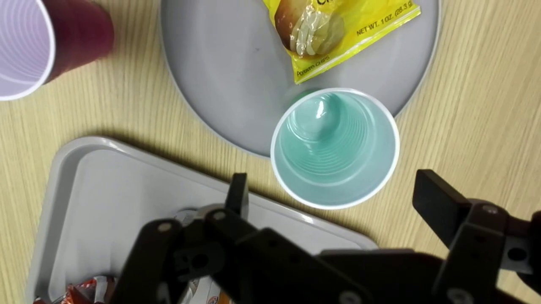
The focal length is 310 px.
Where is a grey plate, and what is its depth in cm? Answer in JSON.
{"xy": [226, 55], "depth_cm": 31.0}
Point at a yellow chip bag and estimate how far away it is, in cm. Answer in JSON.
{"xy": [327, 28], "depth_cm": 27.4}
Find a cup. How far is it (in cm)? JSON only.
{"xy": [335, 146], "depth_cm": 31.2}
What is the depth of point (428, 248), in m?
0.394
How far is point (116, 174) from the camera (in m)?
0.351
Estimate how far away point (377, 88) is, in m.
0.320
